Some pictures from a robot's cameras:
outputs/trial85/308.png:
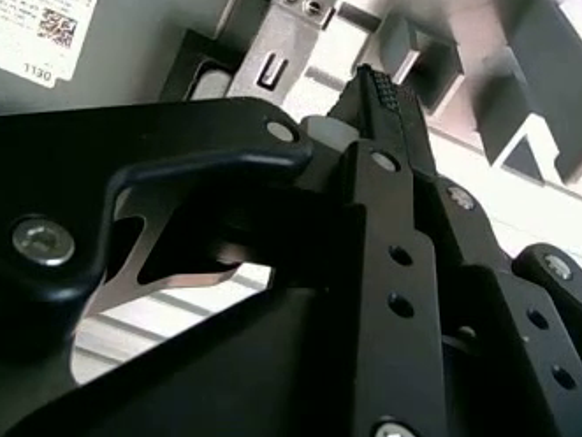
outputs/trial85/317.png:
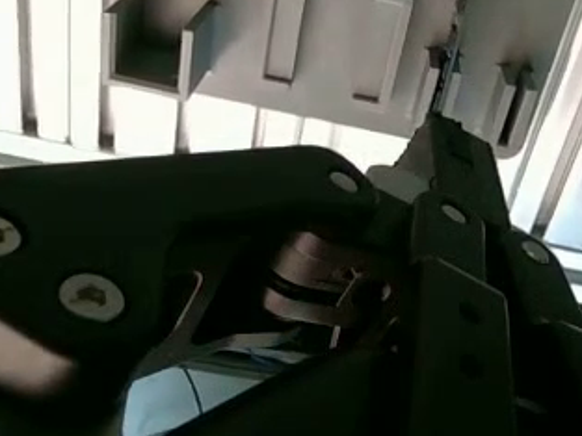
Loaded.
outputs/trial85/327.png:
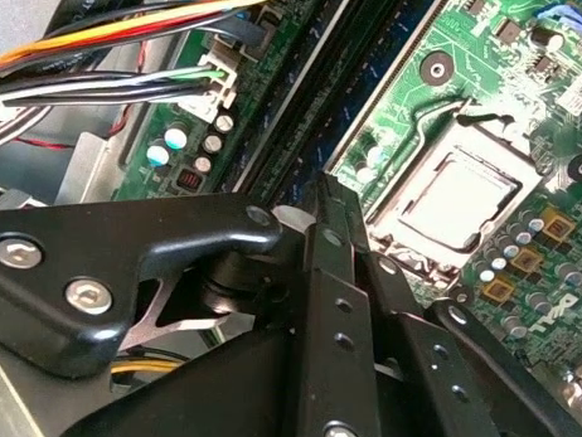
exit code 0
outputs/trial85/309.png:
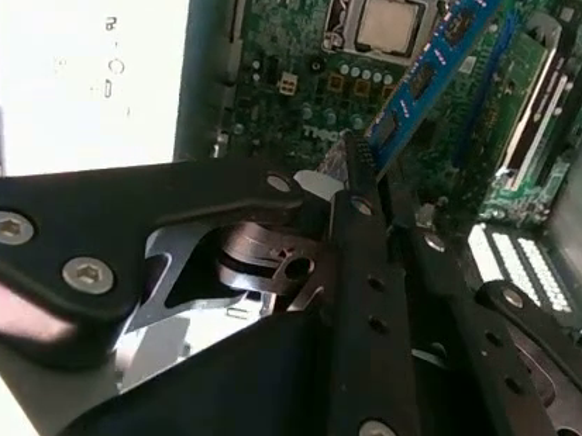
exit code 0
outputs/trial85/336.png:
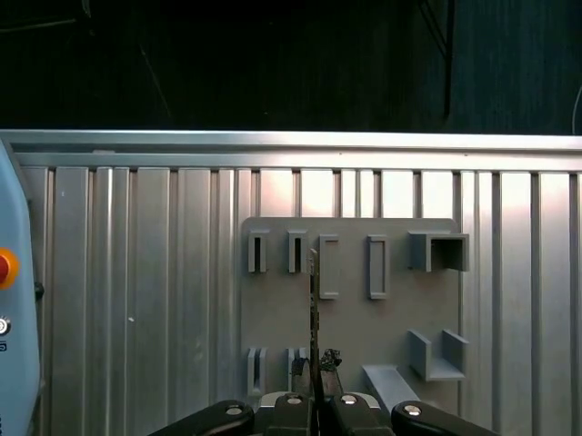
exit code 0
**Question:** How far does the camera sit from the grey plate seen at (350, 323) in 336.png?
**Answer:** Somewhere near 34.2 cm.

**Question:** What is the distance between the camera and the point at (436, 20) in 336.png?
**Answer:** 113.1 cm, roughly.

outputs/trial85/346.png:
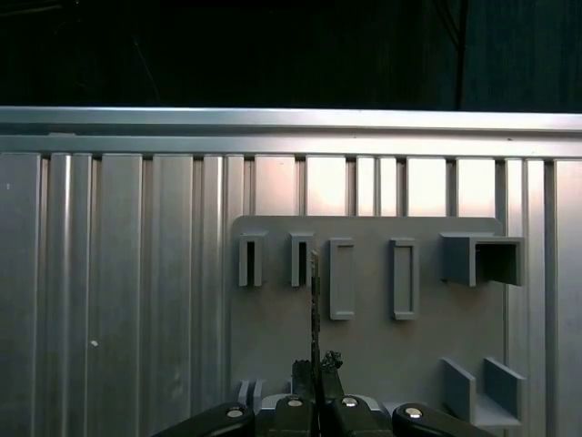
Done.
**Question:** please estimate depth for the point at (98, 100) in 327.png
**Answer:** Looks like 13.0 cm.

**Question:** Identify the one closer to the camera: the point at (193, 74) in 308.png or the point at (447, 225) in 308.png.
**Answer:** The point at (447, 225) in 308.png, it seems.

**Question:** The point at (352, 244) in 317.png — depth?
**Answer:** That's 11.4 cm.

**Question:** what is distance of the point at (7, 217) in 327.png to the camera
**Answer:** It's roughly 7.9 cm from the lens.

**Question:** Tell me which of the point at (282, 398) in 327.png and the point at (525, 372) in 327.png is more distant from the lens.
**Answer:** That's the point at (525, 372) in 327.png.

